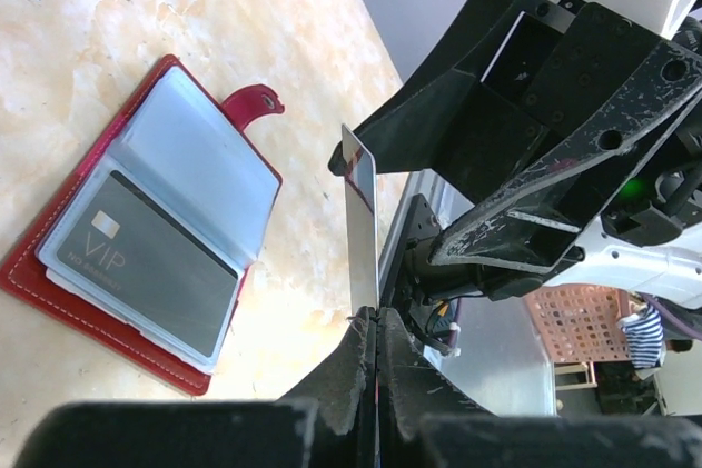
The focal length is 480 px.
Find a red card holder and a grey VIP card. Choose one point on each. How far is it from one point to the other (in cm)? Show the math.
Red card holder: at (253, 102), depth ~ 28.8 cm
Grey VIP card: at (128, 247), depth ~ 21.3 cm
Gap in the image plane ~ 9.5 cm
Depth gap = 28.8 - 21.3 = 7.5 cm
Straight-line distance = sqrt(gap in the image plane**2 + depth gap**2) = sqrt(9.5**2 + 7.5**2) = 12.1 cm
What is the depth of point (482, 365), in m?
0.605
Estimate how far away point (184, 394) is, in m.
0.228
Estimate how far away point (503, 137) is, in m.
0.227
